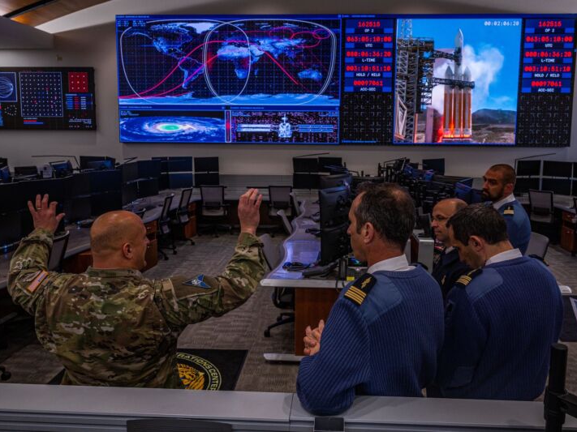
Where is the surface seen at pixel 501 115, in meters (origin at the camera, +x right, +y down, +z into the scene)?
(3.86, -1.82, 8.86)

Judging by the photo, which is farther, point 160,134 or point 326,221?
point 160,134

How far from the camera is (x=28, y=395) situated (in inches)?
43.3

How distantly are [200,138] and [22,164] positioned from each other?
377cm

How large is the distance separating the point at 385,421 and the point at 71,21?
34.5ft

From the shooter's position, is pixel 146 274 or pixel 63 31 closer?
pixel 146 274

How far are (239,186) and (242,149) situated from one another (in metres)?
0.72

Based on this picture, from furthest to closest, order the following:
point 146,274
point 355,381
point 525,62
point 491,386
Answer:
point 525,62 → point 146,274 → point 491,386 → point 355,381

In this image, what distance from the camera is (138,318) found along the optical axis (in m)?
1.55

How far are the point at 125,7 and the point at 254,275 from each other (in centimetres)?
938

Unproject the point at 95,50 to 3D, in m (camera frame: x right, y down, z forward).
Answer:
(-3.72, -3.19, 9.58)

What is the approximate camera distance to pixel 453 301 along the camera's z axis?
1.74 metres

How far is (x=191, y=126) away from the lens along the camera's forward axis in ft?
30.5

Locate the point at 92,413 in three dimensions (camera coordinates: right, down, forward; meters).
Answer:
(-0.41, 0.41, 1.03)

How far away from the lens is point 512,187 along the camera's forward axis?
353 centimetres

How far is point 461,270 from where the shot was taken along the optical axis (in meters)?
2.35

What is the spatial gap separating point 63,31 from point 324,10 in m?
5.05

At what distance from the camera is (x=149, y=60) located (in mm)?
9143

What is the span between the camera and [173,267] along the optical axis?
21.5 ft

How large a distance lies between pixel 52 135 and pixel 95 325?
9.46m

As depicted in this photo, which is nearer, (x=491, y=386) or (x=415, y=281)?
(x=415, y=281)

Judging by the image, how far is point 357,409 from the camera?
1.07 meters

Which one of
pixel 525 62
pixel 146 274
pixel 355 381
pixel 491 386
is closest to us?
pixel 355 381
